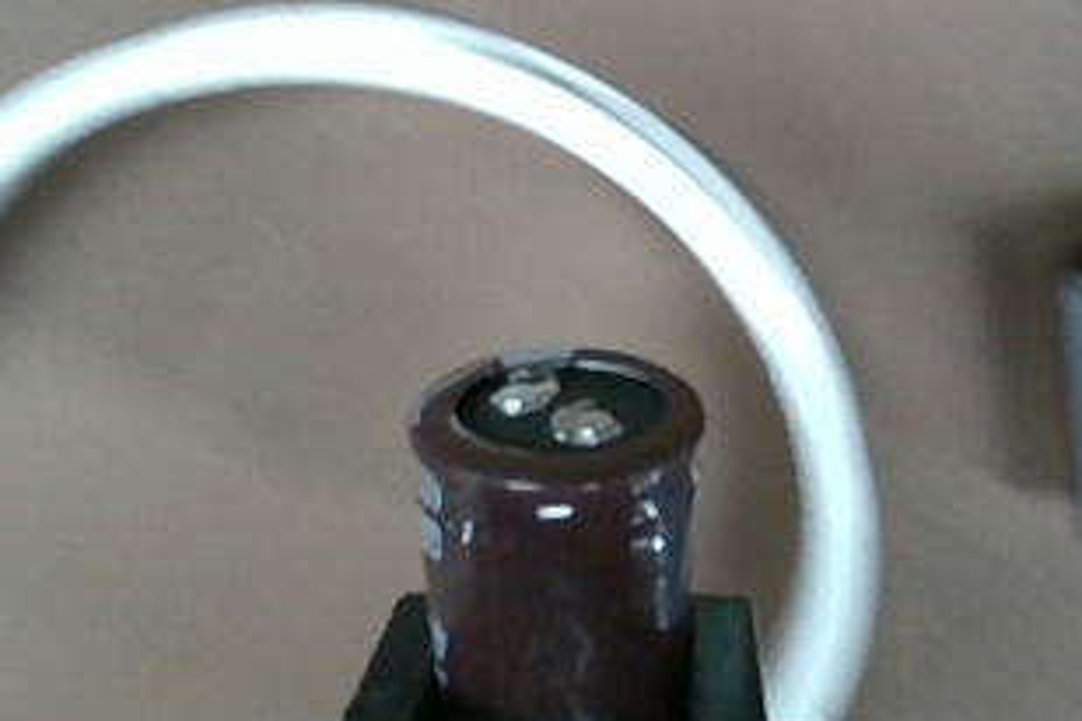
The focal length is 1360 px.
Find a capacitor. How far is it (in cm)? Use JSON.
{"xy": [555, 670], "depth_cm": 13.0}
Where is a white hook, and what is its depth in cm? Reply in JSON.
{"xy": [351, 50], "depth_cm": 19.0}
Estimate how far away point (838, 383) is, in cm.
20.8
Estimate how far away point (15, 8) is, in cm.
20.9
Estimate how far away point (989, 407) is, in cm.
22.0
